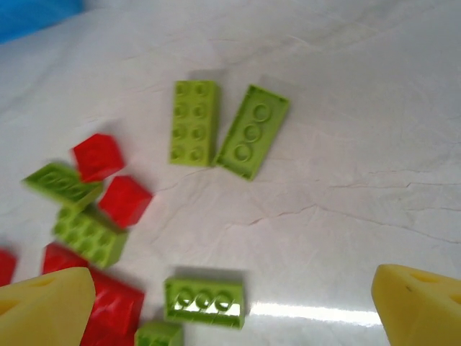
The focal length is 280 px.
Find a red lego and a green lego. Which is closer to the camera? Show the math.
Red lego: at (98, 156), depth: about 23.2 cm
Green lego: at (263, 109), depth: about 20.3 cm
Depths: 20.3 < 23.2
Closer to the camera: green lego
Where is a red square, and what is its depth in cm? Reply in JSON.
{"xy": [60, 259], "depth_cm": 25.4}
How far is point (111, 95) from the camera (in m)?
0.255
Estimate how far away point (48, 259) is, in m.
0.260
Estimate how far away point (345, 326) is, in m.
0.196
